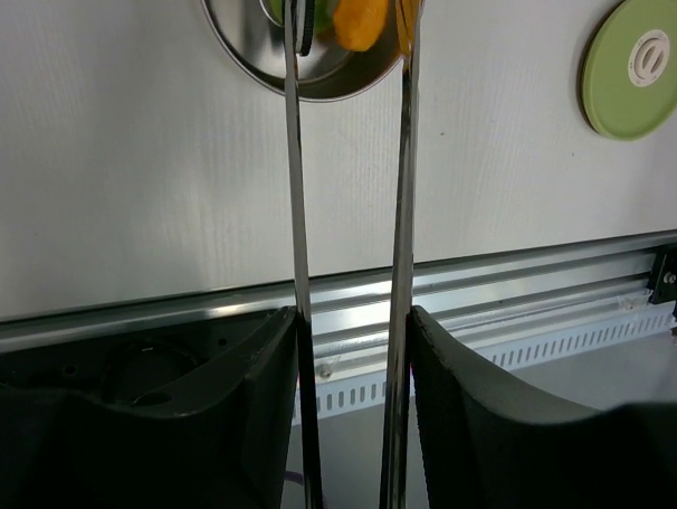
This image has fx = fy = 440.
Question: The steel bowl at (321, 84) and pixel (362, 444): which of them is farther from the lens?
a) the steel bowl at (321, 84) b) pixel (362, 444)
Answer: b) pixel (362, 444)

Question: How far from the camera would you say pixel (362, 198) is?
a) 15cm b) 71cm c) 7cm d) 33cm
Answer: d) 33cm

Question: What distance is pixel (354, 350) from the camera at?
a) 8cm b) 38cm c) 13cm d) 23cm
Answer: b) 38cm

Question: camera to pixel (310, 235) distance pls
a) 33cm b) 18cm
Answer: a) 33cm

